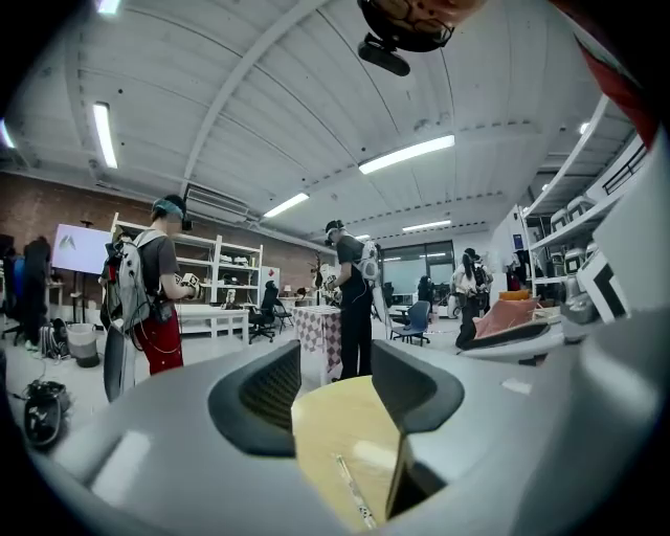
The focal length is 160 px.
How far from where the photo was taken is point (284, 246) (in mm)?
4462

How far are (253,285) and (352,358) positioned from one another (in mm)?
2814

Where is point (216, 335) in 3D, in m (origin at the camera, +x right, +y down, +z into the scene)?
(-2.137, 1.319, 2.421)

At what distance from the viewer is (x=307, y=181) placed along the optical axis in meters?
2.331

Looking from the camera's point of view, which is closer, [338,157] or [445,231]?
[338,157]

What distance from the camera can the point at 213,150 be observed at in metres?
1.475

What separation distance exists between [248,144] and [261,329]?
9.614 feet

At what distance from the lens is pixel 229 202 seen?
256.8 cm

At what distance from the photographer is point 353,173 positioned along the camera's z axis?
84.99 inches

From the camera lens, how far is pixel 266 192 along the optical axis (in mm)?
2492

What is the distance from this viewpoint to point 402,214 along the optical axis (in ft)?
10.819

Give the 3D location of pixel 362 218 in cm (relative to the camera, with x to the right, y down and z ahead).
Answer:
(74.9, -109.7, 355.0)

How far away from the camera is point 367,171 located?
1.778m

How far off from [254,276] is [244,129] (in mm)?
2791

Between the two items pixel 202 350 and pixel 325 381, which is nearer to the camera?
pixel 325 381

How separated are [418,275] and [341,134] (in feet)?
14.582

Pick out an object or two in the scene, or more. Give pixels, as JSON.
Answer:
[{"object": "checked cloth", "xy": [317, 333]}]

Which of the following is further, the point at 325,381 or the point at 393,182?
the point at 393,182
